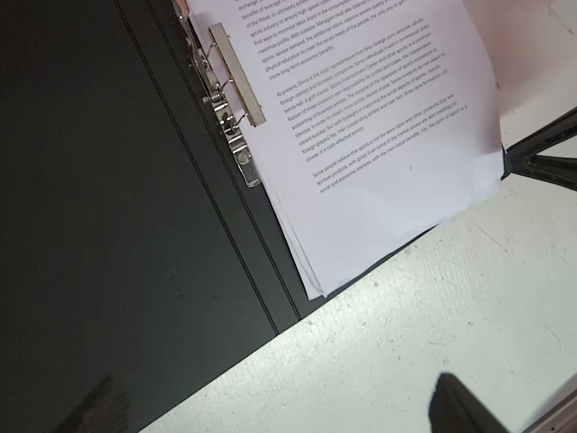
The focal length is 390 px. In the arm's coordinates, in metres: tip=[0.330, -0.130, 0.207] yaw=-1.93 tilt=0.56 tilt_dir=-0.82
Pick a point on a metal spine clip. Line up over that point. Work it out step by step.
Metal spine clip: at (213, 100)
Going straight down, the gripper lands at: (193, 266)
Offset right in the image: about 0.013 m
Offset up in the image: about 0.111 m
Image right, in the arm's axes = (cos(yaw), sin(yaw)) = (cos(-1.93), sin(-1.93)) = (-0.352, -0.936)
Image up, in the arm's axes = (-sin(yaw), cos(yaw)) = (0.936, -0.352)
Move = offset right * image right + offset up * image up = 0.013 * (-0.352, -0.936) + 0.111 * (0.936, -0.352) = (0.099, -0.051) m
New position = tip + move = (0.330, -0.130) + (0.099, -0.051) = (0.429, -0.181) m
Distance to move = sqrt(0.099^2 + (-0.051)^2) = 0.111 m
Lined up before moving (within 0.02 m)? 0.111 >= 0.02, so no
